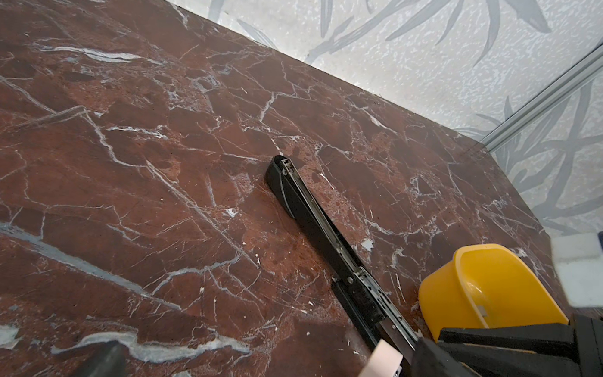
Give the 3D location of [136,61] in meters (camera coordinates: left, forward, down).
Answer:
(0.200, 0.330, -0.143)

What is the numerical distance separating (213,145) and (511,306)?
1.397ft

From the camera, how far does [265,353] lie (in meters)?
0.222

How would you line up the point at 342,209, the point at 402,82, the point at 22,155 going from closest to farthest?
the point at 22,155 → the point at 342,209 → the point at 402,82

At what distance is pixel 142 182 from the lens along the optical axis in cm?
24.6

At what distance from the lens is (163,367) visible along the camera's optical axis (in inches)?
7.11

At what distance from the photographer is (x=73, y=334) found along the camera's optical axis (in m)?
0.163

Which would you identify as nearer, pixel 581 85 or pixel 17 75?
pixel 17 75

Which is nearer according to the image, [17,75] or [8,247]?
[8,247]

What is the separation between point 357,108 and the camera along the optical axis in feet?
1.883

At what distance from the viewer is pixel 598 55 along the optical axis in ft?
2.429

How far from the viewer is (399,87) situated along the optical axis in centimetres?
71.7

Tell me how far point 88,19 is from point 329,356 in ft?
1.441

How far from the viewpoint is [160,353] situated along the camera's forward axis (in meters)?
0.184

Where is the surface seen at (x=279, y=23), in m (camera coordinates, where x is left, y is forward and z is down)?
(0.045, 0.550, -0.292)

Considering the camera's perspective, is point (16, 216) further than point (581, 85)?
No

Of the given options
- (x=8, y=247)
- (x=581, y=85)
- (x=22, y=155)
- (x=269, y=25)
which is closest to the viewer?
(x=8, y=247)

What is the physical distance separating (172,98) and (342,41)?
0.404 meters

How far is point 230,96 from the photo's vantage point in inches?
15.22

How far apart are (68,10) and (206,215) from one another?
0.978 feet

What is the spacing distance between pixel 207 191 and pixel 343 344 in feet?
0.598

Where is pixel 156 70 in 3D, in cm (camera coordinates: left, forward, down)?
(17.9, 34.0, -13.6)

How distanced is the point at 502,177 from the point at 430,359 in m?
0.829
